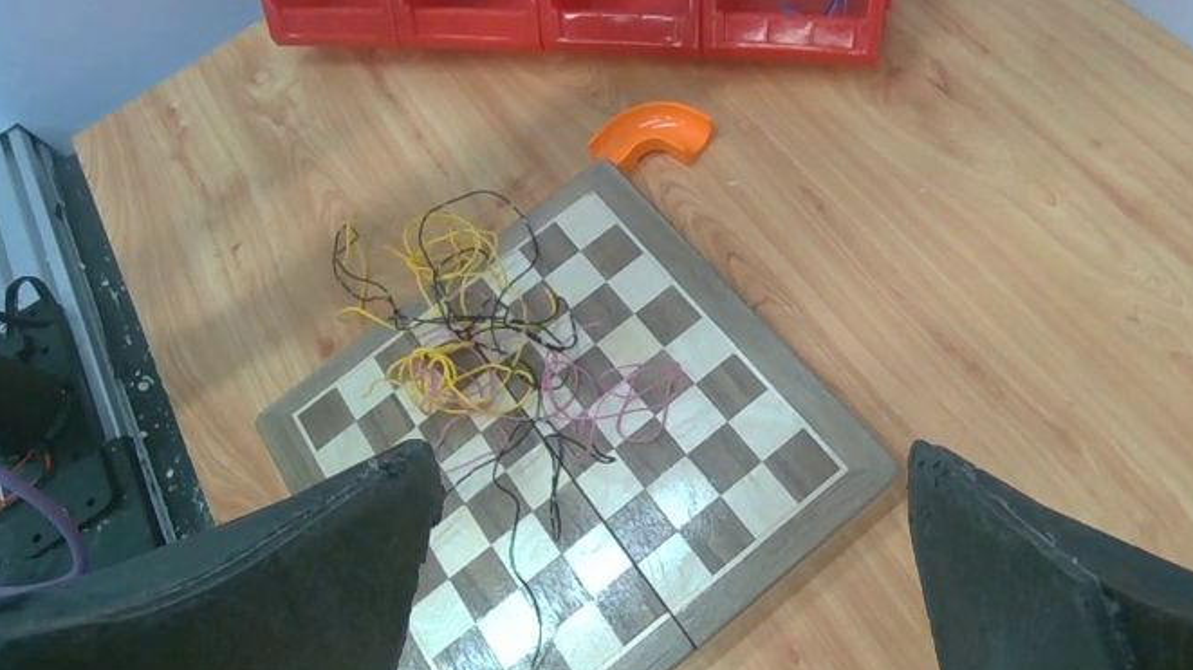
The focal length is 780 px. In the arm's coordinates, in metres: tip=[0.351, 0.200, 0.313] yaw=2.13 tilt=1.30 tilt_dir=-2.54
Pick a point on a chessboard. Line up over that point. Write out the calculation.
Chessboard: at (648, 546)
Where the gripper would land: (763, 627)
Gap right in the image ≈ -0.059 m
Gap up in the image ≈ 0.041 m
Image right, in the arm's axes = (cos(yaw), sin(yaw)) = (cos(2.13), sin(2.13)) = (-0.531, 0.848)
Image up, in the arm's axes = (-sin(yaw), cos(yaw)) = (-0.848, -0.531)
Move = gap right * image right + gap up * image up = -0.059 * (-0.531, 0.848) + 0.041 * (-0.848, -0.531) = (-0.003, -0.072) m
Target = tip + move = (0.351, 0.200) + (-0.003, -0.072) = (0.348, 0.128) m
Length of the move = sqrt((-0.003)^2 + (-0.072)^2) = 0.072 m
Already lined up (within 0.02 m)? 0.072 >= 0.02, so no
